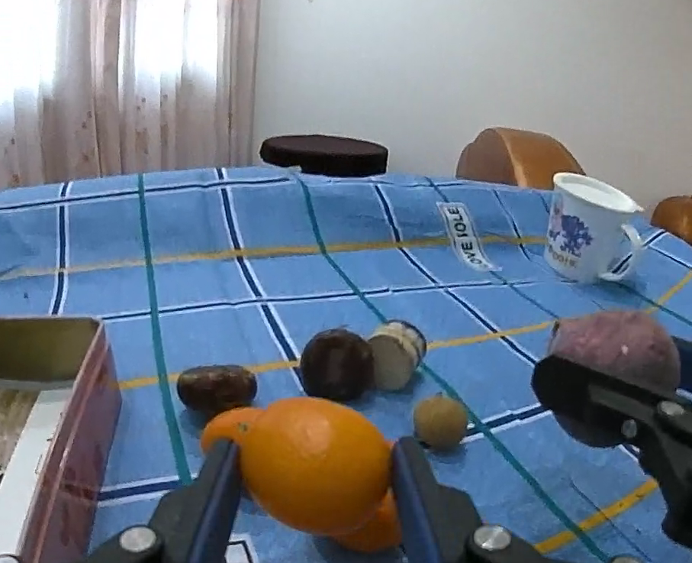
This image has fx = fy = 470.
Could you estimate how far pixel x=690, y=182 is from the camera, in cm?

228.1

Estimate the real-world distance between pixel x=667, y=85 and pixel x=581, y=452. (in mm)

2906

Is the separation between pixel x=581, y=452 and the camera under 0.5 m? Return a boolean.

True

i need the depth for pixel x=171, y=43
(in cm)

166.2

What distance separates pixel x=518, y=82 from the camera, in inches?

89.7

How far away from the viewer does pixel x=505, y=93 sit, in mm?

2315

